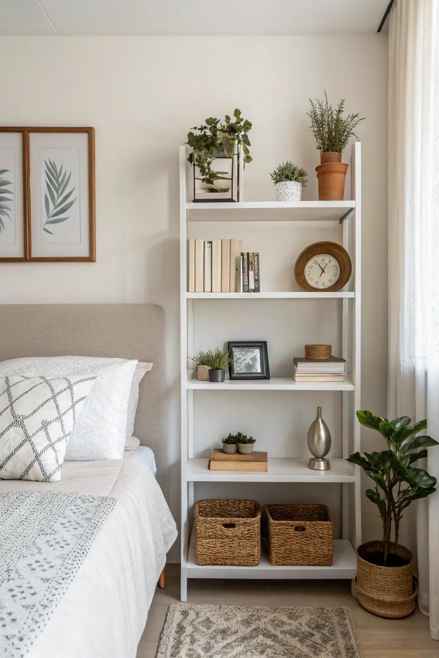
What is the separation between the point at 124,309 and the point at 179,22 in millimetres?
1355

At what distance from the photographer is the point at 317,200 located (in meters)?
2.51

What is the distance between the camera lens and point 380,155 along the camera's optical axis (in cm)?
250

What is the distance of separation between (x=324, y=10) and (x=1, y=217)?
1.79 metres

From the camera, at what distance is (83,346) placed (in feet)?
8.02

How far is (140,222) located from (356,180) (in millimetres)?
1029

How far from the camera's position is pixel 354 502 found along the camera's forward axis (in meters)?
2.30

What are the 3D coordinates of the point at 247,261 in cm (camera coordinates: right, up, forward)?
(12, 30, 230)

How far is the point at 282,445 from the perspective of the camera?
100 inches

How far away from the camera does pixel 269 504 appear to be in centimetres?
248

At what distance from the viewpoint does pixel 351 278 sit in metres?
2.42

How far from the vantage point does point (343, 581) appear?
237 centimetres

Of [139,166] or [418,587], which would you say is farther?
[139,166]

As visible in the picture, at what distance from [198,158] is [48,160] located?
821 millimetres

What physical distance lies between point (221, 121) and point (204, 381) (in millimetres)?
1248

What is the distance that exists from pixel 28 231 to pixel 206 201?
3.05 ft

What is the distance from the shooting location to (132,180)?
2.54 meters

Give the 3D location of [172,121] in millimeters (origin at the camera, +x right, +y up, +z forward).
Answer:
(-228, 1008, 2525)

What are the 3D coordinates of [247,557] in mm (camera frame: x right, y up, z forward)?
(119, -973, 2209)

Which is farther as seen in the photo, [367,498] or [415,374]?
[367,498]
